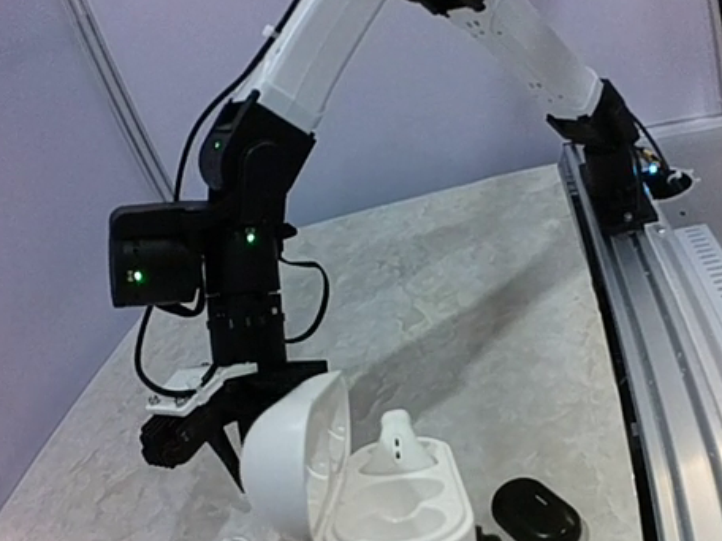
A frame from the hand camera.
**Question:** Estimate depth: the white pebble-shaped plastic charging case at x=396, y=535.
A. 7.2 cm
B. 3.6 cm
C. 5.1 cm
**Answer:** A

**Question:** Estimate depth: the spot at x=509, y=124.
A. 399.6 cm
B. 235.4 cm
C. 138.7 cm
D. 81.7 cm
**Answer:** D

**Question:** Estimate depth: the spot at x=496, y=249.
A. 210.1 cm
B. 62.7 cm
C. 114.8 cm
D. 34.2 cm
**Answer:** B

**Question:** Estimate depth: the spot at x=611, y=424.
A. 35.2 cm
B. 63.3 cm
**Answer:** A

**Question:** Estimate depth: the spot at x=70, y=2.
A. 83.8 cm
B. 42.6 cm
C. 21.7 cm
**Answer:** A

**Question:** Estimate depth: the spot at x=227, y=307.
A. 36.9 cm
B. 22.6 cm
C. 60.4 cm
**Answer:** A

